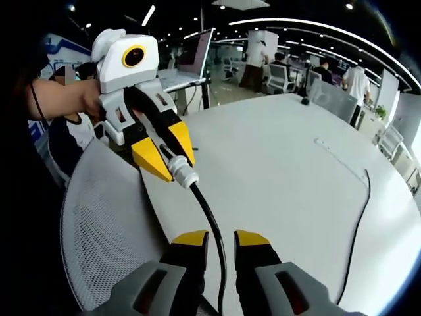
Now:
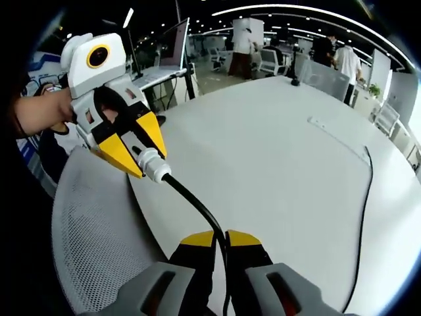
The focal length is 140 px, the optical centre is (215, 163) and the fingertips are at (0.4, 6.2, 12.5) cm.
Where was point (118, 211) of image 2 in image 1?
[130, 207]
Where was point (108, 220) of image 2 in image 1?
[121, 214]
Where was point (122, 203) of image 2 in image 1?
[134, 200]
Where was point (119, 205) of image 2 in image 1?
[131, 202]
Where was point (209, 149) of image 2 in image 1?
[223, 159]
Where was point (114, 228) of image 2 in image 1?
[126, 222]
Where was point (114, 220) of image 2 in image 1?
[126, 215]
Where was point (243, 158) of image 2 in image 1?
[253, 171]
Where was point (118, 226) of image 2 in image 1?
[130, 221]
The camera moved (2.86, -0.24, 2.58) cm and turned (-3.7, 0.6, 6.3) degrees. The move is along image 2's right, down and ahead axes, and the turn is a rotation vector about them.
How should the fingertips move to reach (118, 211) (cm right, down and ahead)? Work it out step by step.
Match in image 1: (130, 207)
Lens distortion: too large to triangulate
Estimated depth: about 22.2 cm
Right of the camera: about -20.0 cm
Down from the camera: about 9.9 cm
Offset = (right, down, depth) - fingertips = (-20.0, 9.9, 22.2) - (0.4, 6.2, 12.5) = (-20.4, 3.7, 9.7) cm
Would the fingertips close on that exact spot? no
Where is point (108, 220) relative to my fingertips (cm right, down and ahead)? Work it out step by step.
Match in image 1: (121, 214)
Lens distortion: too large to triangulate
Estimated depth: about 18.7 cm
Right of the camera: about -19.9 cm
Down from the camera: about 10.6 cm
Offset = (right, down, depth) - fingertips = (-19.9, 10.6, 18.7) - (0.4, 6.2, 12.5) = (-20.3, 4.4, 6.2) cm
Would the fingertips close on that exact spot? no
